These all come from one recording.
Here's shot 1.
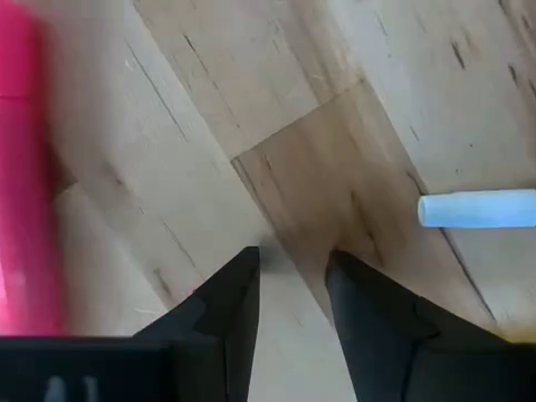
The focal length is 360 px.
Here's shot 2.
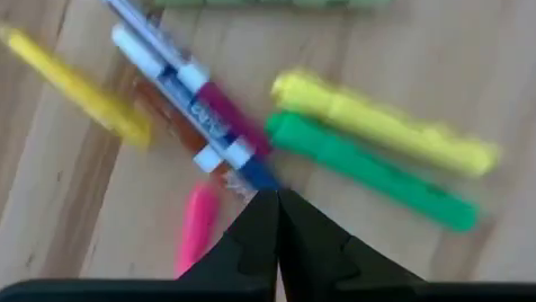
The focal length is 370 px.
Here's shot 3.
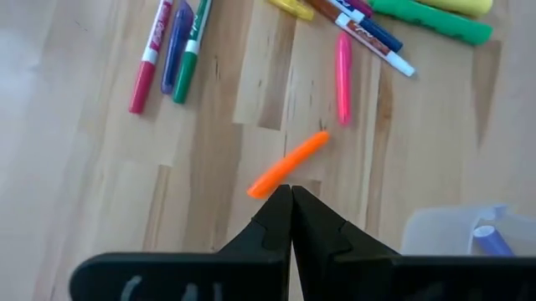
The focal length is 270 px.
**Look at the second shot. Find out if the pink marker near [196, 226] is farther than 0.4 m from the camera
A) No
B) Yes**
A

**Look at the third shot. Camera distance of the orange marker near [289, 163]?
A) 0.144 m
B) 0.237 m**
B

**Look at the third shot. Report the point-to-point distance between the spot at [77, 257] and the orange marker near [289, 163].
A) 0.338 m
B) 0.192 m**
B

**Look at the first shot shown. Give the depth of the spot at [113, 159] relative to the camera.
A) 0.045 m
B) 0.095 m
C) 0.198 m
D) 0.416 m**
B

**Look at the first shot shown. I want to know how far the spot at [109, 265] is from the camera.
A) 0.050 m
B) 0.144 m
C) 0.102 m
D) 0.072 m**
C

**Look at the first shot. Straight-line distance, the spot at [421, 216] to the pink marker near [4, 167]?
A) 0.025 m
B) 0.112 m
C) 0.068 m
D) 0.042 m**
B

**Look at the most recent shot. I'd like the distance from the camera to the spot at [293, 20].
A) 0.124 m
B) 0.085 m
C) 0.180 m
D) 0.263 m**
D

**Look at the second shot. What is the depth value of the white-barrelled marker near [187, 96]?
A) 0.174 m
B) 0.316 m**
A

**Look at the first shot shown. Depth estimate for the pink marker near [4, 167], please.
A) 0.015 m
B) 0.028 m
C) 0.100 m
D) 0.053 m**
C

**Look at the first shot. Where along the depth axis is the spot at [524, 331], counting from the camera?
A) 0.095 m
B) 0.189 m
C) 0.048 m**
A

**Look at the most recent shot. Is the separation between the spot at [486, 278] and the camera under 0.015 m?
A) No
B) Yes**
A

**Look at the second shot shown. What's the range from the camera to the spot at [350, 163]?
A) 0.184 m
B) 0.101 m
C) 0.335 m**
A

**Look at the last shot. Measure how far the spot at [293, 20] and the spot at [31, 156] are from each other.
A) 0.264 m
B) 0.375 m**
A

